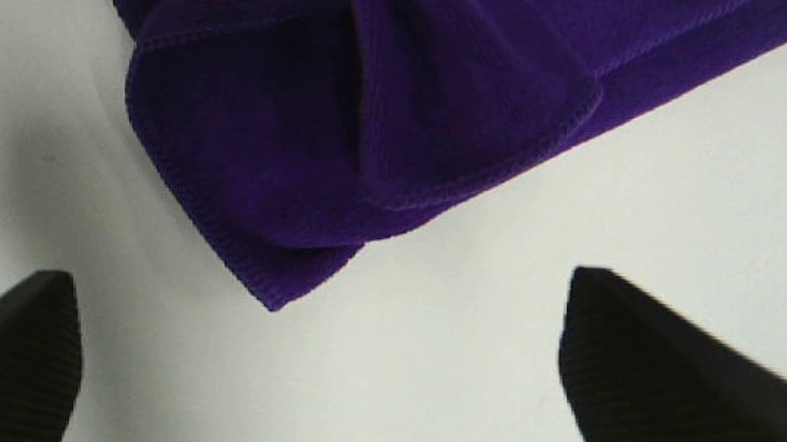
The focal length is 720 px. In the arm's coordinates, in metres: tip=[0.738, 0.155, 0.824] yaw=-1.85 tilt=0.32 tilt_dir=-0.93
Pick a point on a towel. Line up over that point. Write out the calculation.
Towel: pixel (404, 5)
Going straight down, the gripper lands at: (254, 209)
Error right in the image ~ 0.037 m
Error up in the image ~ 0.057 m
Image right, in the arm's axes = (cos(yaw), sin(yaw)) = (cos(-1.85), sin(-1.85)) = (-0.276, -0.961)
Image up, in the arm's axes = (-sin(yaw), cos(yaw)) = (0.961, -0.276)
Move = error right * image right + error up * image up = 0.037 * (-0.276, -0.961) + 0.057 * (0.961, -0.276) = (0.045, -0.051) m
Target = tip + move = (0.738, 0.155) + (0.045, -0.051) = (0.783, 0.104) m
Length of the move = sqrt(0.045**2 + (-0.051)**2) = 0.068 m
Lined up before moving (within 0.02 m)? 0.068 >= 0.02, so no
